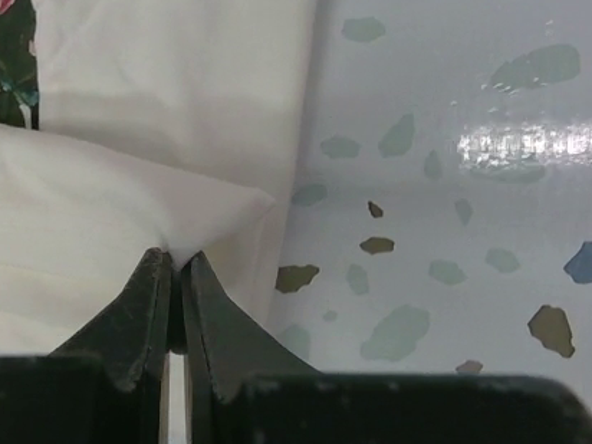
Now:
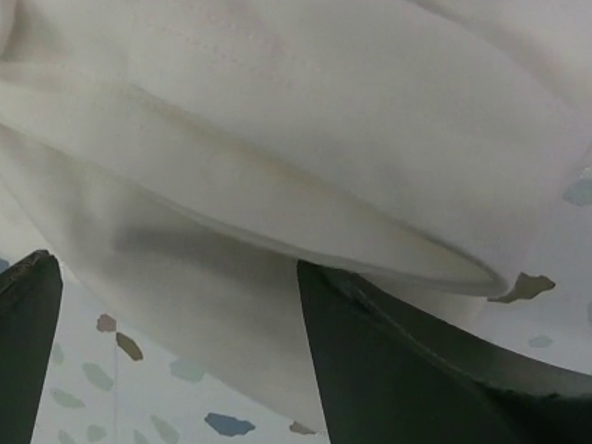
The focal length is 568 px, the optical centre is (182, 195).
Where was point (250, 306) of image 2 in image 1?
hidden
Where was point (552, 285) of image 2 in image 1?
[318, 267]
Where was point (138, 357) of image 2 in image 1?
hidden
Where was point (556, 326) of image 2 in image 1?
[335, 299]
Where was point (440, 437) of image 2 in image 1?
on the gripper
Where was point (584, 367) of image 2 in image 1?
[366, 326]
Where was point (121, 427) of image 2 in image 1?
out of view
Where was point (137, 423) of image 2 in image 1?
out of view
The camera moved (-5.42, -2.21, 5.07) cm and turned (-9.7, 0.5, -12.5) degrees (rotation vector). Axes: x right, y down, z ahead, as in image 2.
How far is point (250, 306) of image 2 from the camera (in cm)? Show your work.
Same point in image 1: hidden, so can't triangulate
Depth by eye ≈ 16.1 cm
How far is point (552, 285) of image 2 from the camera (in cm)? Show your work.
Same point in image 1: (318, 267)
Lens distortion: small
Without the rotation = (318, 267) rotated by (9.7, -0.5, 12.5) degrees = (303, 198)
Parallax in x = 303 - 552 = -249 px
Pixels from centre = 303 - 182 = 121 px
Depth = (focal length · move right - pixels from centre · move ahead) / parallax = (568 · (-5.42) - 121 · 5.07) / (-249) = (-3078.56 - 613.47) / (-249) = -3692.03 / (-249) = 14.8 cm
